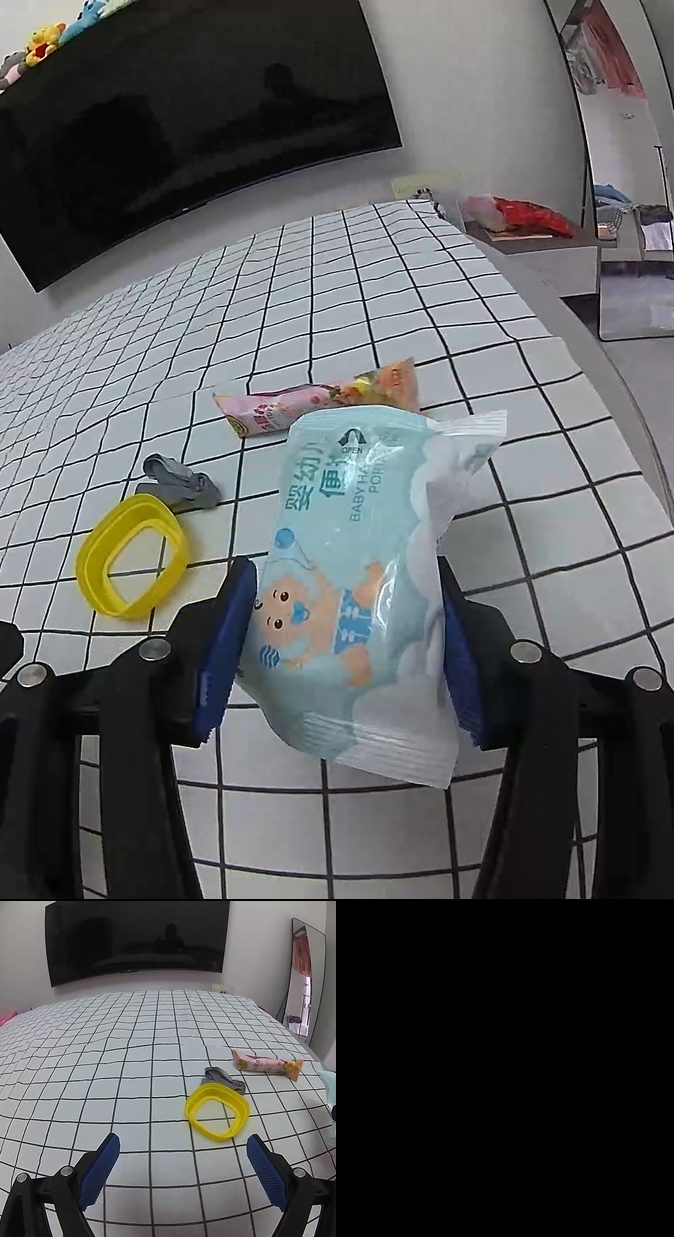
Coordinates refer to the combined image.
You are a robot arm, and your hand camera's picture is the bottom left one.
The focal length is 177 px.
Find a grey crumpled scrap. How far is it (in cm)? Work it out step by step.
Location: (222, 1079)
Opposite edges: (204, 1075), (245, 1085)
Apparent span = sqrt((245 - 204)^2 + (1085 - 1075)^2) = 42 px
Actual span ≈ 6.0 cm
Distance from the camera = focal length * actual span / apparent span = 177 * 6.0 / 42 = 25.3 cm
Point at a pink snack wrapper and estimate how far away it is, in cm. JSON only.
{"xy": [267, 1066], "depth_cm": 26.1}
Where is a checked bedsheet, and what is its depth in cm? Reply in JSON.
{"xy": [97, 1067], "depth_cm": 26.6}
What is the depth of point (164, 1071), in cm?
26.6
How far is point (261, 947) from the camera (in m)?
0.989
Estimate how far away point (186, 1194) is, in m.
0.146
